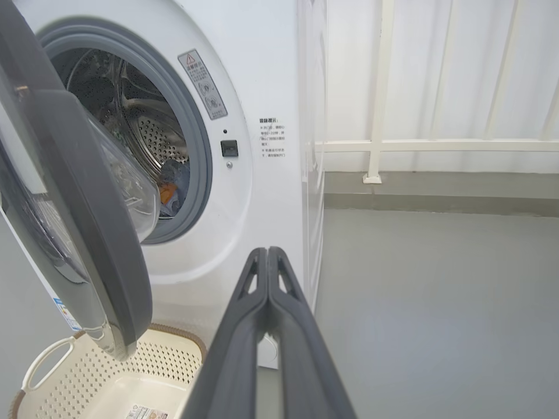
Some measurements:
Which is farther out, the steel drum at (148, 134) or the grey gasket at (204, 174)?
steel drum

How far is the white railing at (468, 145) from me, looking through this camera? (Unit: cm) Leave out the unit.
107.3

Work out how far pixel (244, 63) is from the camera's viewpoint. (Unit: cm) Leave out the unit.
31.0

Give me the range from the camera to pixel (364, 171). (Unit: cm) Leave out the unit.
122.2

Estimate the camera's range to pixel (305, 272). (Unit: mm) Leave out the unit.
449

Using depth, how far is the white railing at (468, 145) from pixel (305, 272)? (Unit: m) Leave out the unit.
0.961

